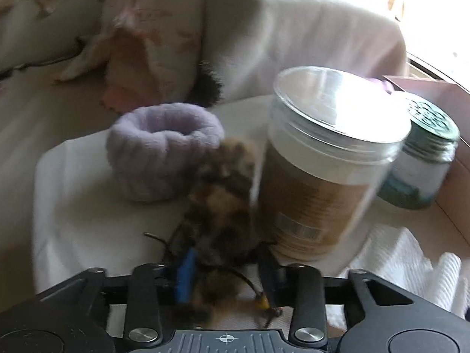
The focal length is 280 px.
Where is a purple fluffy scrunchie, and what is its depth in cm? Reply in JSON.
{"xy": [156, 146], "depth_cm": 17.8}
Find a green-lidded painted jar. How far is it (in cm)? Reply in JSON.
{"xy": [416, 176], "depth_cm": 17.3}
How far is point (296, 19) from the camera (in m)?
0.253
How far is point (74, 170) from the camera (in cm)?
22.2
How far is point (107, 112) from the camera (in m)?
0.407
